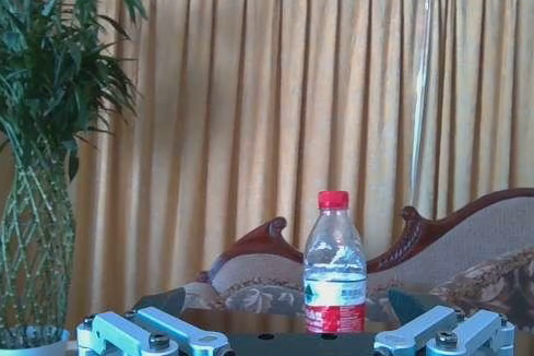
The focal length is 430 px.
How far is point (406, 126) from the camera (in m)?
2.35
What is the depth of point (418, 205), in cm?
233.0
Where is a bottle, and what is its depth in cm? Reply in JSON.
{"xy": [334, 268], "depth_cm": 42.9}
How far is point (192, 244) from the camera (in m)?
2.47
